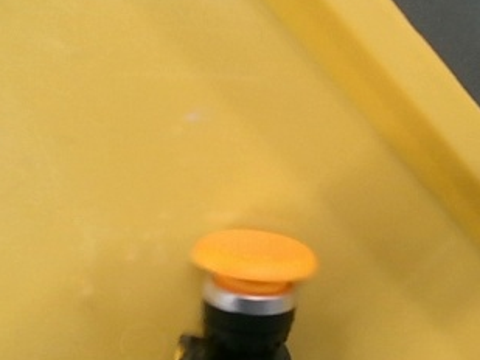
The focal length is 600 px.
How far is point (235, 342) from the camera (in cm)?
18.8
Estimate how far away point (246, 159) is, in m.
0.204
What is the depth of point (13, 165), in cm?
19.7
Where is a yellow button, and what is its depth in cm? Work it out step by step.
Position in the image: (252, 263)
Endpoints: (194, 262), (316, 262)
Size in pixels = 316 − 194 = 122 px
Real size ≈ 3.8 cm
Distance from the camera = focal length × real size / size in pixels = 600 × 3.8 / 122 = 18.7 cm
